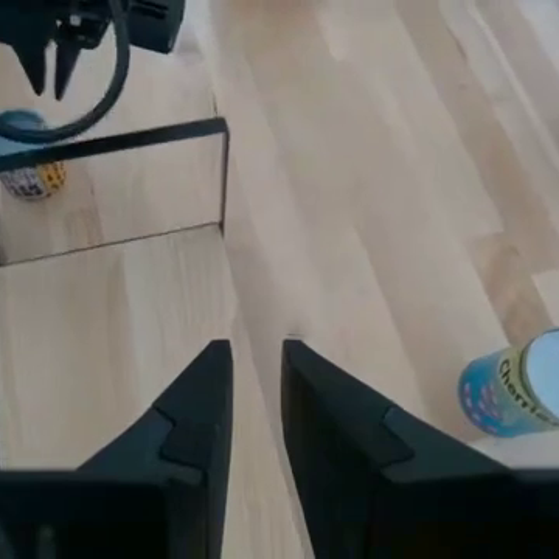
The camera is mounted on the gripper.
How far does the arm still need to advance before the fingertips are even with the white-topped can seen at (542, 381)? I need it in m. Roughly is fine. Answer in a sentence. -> The fingertips would draw even with the white-topped can seen at (542, 381) after a forward move of 0.19 m.
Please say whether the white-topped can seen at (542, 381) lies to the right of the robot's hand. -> Yep.
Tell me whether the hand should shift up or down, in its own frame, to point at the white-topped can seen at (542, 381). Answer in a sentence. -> In the end effector's frame, pointing straight at the white-topped can seen at (542, 381) requires the gripper to move down.
